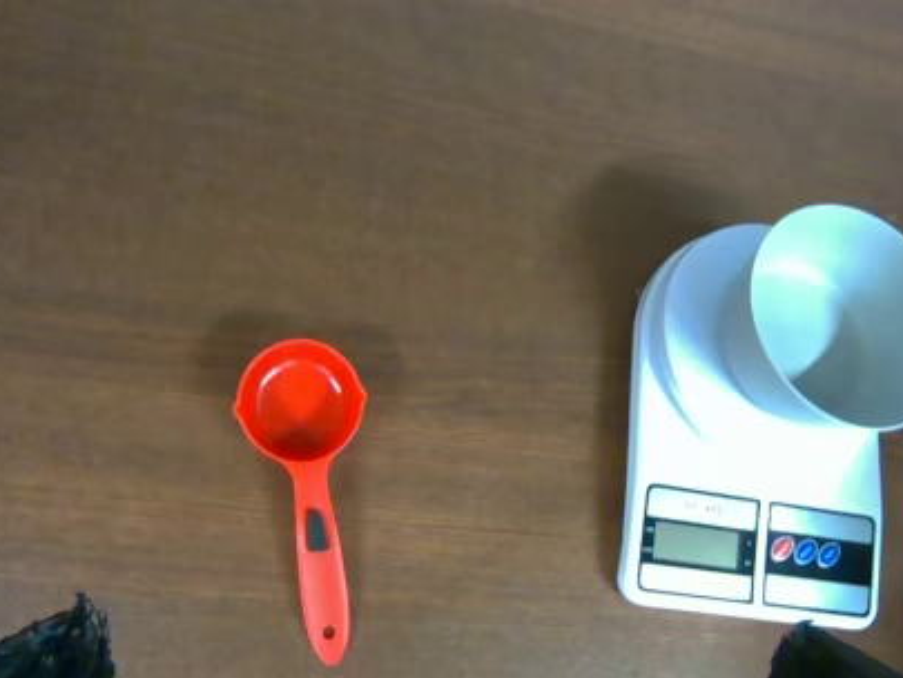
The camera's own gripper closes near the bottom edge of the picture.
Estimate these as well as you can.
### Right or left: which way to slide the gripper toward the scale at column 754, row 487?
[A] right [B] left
[A] right

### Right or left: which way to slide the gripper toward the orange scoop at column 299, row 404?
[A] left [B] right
[A] left

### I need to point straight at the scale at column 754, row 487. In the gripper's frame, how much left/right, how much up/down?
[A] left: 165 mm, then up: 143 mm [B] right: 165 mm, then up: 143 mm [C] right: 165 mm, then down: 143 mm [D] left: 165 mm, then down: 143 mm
[C] right: 165 mm, then down: 143 mm

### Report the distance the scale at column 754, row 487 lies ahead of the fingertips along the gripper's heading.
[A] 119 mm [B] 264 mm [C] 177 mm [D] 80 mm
[B] 264 mm

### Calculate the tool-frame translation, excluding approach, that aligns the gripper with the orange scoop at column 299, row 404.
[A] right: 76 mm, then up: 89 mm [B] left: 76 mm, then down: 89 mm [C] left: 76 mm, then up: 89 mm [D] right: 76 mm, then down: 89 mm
[B] left: 76 mm, then down: 89 mm

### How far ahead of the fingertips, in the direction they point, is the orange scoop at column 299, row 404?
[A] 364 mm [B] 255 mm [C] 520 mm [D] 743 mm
[B] 255 mm

